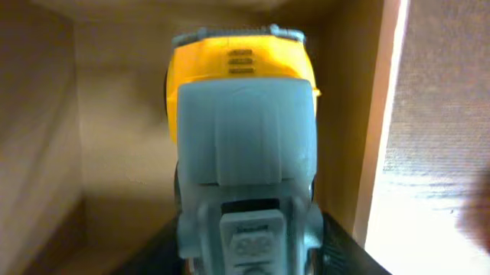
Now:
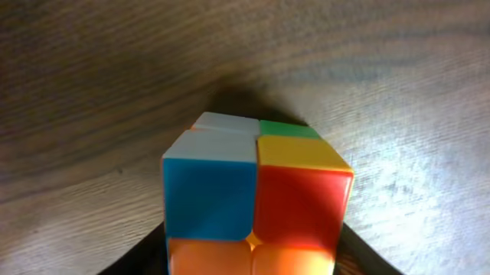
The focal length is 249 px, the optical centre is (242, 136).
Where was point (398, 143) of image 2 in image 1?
out of view
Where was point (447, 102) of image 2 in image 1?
out of view
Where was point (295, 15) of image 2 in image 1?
out of view
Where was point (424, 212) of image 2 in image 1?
out of view
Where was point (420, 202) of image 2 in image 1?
out of view
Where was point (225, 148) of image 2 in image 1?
out of view
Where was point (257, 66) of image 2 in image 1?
out of view
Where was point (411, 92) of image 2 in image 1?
out of view
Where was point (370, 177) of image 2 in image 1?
out of view
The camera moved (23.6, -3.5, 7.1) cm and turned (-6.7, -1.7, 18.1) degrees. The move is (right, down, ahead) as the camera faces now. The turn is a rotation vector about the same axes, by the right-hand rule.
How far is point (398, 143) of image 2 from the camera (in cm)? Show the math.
In image 1: out of view, so can't triangulate
Depth ~ 11.5 cm
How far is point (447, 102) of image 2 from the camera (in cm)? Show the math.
In image 1: out of view, so can't triangulate
Depth ~ 10.9 cm
